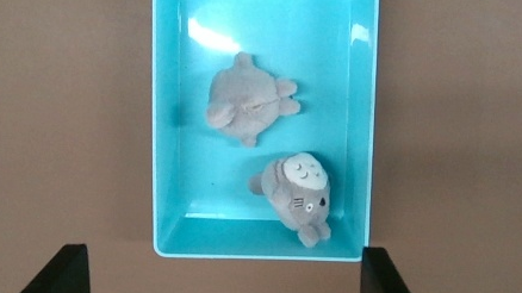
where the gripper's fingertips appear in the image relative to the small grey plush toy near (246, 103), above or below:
Below
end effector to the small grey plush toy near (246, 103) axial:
36.8 cm
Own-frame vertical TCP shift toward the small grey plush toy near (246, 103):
Up
